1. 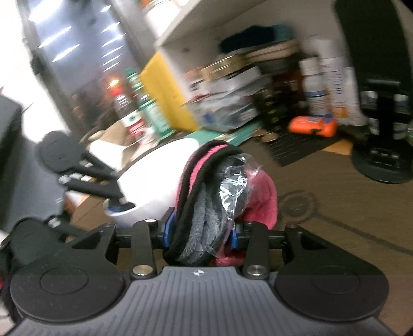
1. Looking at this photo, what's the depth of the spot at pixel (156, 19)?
11.9 inches.
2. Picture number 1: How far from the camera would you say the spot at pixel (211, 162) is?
Approximately 4.3 inches.
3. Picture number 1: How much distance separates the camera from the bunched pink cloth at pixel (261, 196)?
Around 4.5 inches.
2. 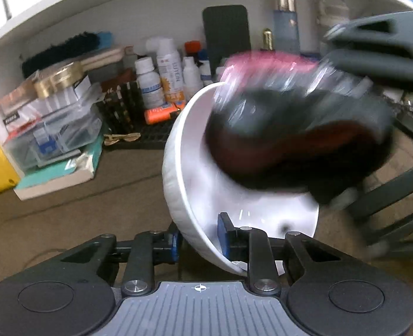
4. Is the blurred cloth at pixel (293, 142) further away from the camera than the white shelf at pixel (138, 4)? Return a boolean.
false
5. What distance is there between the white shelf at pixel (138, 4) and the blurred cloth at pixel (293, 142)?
Around 15.8 inches.
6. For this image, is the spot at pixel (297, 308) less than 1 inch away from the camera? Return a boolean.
false
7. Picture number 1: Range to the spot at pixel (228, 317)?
1.5 inches or so.
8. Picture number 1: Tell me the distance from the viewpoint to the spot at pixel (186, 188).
Estimated at 4.2 inches.
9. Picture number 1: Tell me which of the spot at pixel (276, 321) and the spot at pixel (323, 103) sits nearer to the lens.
Closer: the spot at pixel (276, 321)
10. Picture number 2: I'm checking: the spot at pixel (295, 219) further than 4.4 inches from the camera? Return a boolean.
true
